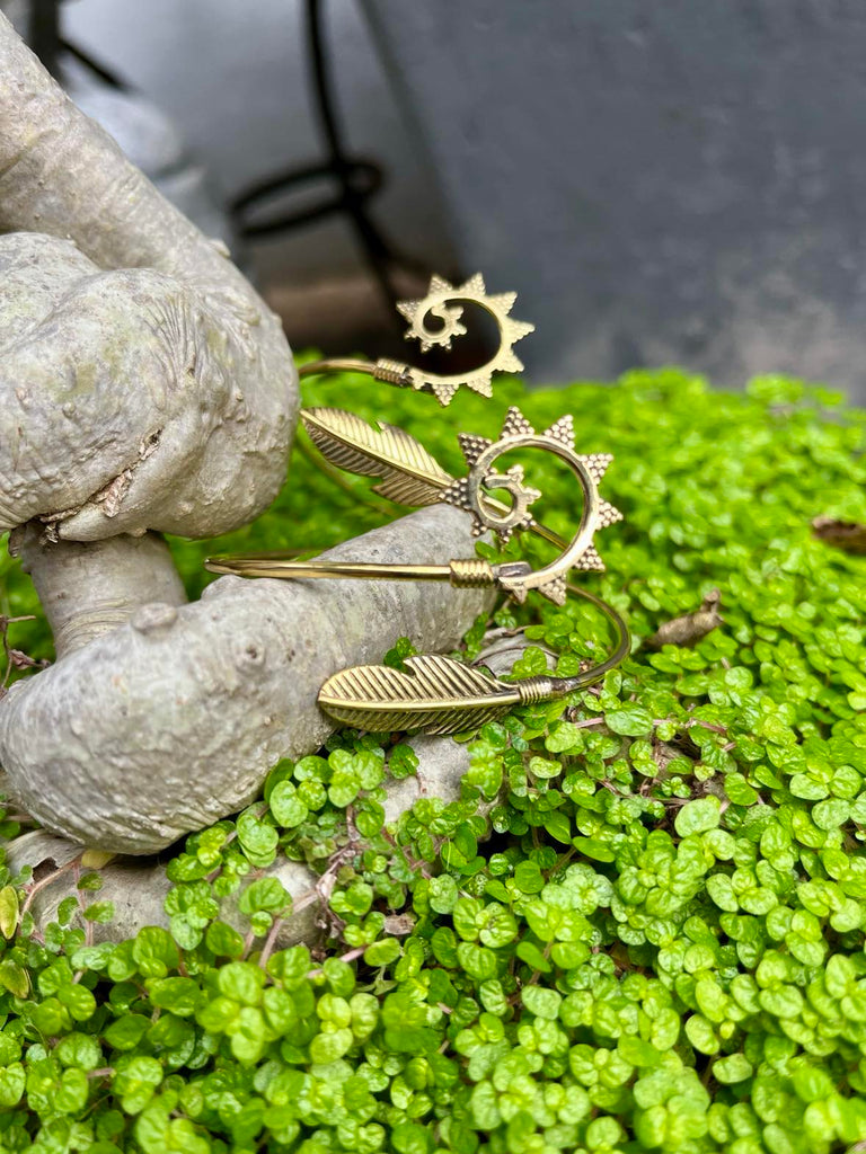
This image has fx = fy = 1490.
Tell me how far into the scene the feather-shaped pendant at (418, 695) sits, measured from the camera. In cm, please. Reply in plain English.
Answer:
The depth of the feather-shaped pendant at (418, 695) is 25 centimeters.
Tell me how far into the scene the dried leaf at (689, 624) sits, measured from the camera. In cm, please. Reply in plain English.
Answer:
The depth of the dried leaf at (689, 624) is 30 centimeters.
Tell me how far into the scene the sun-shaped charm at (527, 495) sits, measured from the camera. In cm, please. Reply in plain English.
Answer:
The depth of the sun-shaped charm at (527, 495) is 26 centimeters.
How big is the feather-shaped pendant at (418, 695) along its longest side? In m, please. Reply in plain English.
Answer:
Tip to tip, the feather-shaped pendant at (418, 695) measures about 0.03 meters.
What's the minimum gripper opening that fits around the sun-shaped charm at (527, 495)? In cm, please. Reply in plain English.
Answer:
The width of the sun-shaped charm at (527, 495) is 3 centimeters.
